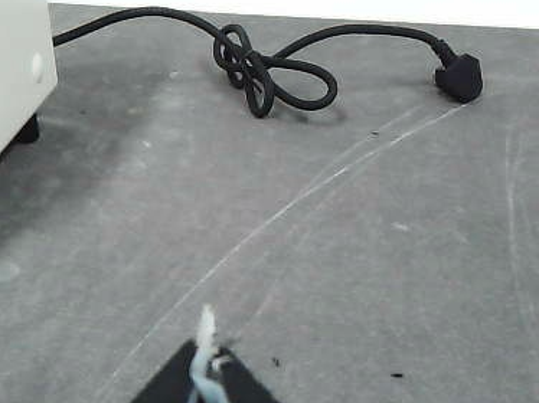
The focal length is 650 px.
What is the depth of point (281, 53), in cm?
53.5
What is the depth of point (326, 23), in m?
0.70
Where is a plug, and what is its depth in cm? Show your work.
Pixel: (459, 78)
Edge pixels: (449, 62), (475, 97)
Apparent size = √((475 - 449)² + (97 - 62)²) = 44 px
Actual size ≈ 3.4 cm
Depth = focal length · actual size / apparent size = 650 · 3.4 / 44 = 50.2 cm
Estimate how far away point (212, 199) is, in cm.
40.3
